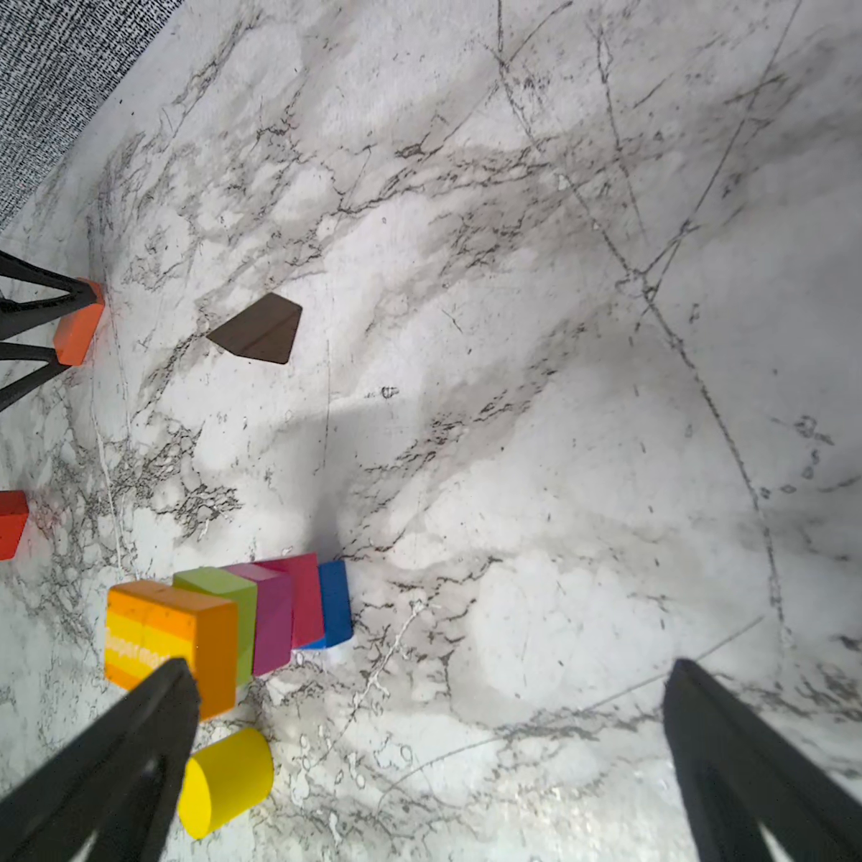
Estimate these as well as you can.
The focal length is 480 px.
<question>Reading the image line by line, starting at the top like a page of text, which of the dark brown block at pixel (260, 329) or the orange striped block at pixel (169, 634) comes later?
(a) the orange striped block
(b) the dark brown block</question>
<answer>a</answer>
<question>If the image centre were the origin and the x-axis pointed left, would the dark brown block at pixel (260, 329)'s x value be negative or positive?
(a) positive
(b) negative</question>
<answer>a</answer>
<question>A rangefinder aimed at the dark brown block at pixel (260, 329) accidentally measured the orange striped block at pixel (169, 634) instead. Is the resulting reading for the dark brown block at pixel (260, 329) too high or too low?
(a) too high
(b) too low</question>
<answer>b</answer>
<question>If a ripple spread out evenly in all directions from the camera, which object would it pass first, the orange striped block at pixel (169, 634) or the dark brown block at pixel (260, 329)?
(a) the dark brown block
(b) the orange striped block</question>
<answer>b</answer>
